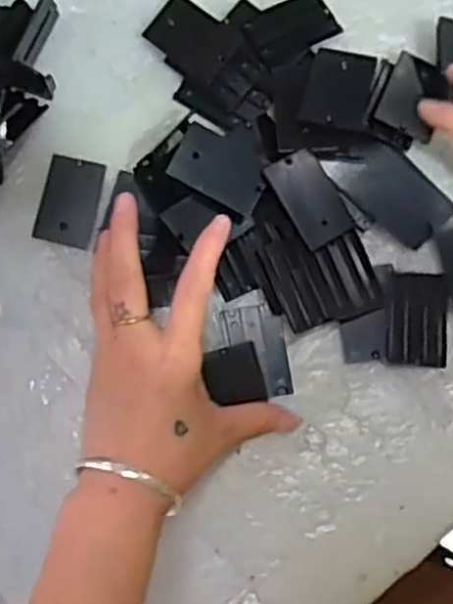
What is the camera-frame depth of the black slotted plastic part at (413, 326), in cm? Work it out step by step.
Edges: (418, 273), (415, 366)
Physical span parallel to the image plane ≈ 5.6 cm
Span in the image = √((418 - 415)² + (366 - 273)²) = 93 px
Focal length ≈ 730 px
Distance from the camera = focal length × physical span / span in the image = 730 × 5.6 / 93 = 44.0 cm
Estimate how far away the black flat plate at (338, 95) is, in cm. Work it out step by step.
Edges: (344, 51), (331, 128)
Physical span parallel to the image plane ≈ 4.6 cm
Span in the image = √((344 - 331)² + (128 - 51)²) = 78 px
Distance from the camera = focal length × physical span / span in the image = 730 × 4.6 / 78 = 43.1 cm
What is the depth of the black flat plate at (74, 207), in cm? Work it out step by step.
Edges: (81, 159), (59, 244)
Physical span parallel to the image plane ≈ 5.6 cm
Span in the image = √((81 - 59)² + (244 - 159)²) = 88 px
Distance from the camera = focal length × physical span / span in the image = 730 × 5.6 / 88 = 46.5 cm
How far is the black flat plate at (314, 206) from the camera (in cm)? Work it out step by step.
Edges: (284, 157), (334, 239)
Physical span parallel to the image plane ≈ 5.6 cm
Span in the image = √((334 - 284)² + (239 - 157)²) = 96 px
Distance from the camera = focal length × physical span / span in the image = 730 × 5.6 / 96 = 42.6 cm
